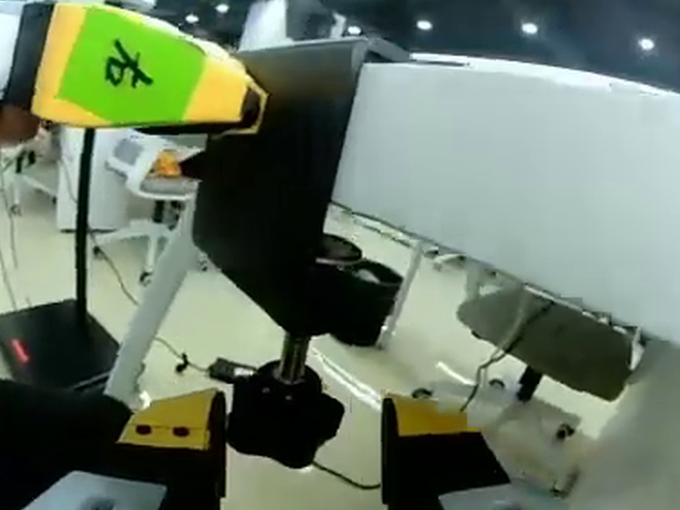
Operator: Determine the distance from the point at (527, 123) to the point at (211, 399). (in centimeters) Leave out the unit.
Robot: 10.2
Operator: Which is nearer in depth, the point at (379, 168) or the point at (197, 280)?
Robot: point at (379, 168)
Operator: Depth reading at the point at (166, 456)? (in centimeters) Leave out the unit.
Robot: 7.1
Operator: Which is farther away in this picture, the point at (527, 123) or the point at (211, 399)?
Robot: point at (211, 399)
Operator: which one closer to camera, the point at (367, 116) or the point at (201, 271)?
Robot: point at (367, 116)
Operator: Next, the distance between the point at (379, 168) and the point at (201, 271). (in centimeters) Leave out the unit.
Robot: 181.9
